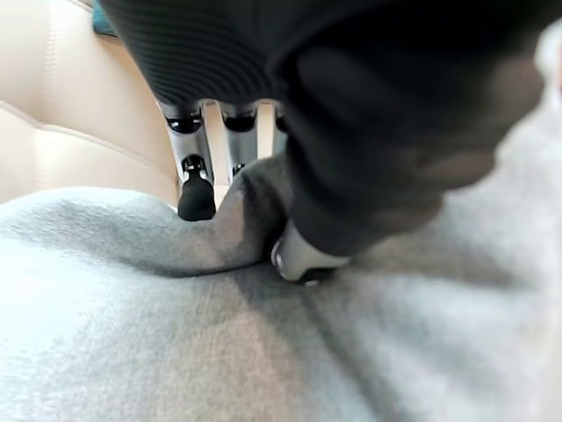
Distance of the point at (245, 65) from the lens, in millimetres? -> That's 73 millimetres.
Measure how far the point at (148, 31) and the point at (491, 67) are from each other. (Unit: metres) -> I get 0.073 metres.
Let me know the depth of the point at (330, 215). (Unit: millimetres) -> 69 millimetres or so.
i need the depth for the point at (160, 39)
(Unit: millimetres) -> 68 millimetres.
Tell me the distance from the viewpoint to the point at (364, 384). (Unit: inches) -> I'd say 3.3 inches.
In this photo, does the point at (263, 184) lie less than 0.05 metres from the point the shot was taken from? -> no
